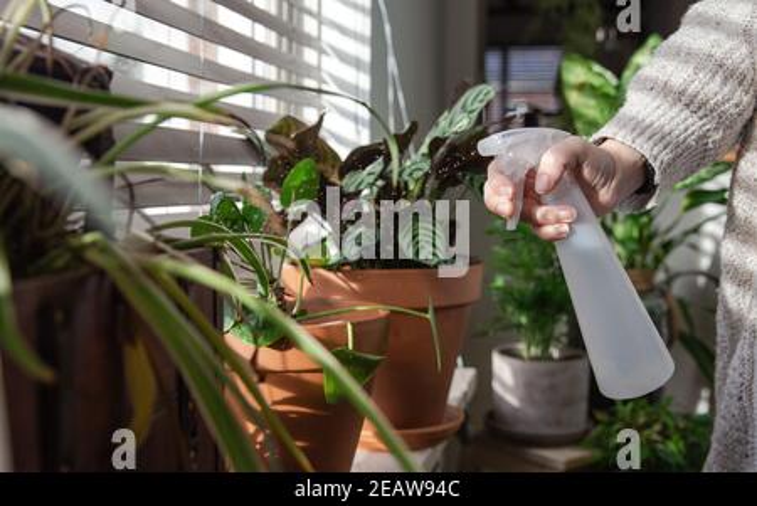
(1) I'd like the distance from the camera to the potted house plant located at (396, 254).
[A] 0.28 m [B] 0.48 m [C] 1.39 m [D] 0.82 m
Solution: C
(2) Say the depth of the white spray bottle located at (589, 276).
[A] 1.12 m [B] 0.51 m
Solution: A
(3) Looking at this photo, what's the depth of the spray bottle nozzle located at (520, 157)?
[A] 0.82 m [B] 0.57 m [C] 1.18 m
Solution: C
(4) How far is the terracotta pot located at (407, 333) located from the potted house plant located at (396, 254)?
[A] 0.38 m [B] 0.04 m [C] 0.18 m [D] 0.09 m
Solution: D
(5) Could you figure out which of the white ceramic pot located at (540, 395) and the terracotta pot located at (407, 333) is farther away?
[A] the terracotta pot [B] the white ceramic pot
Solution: B
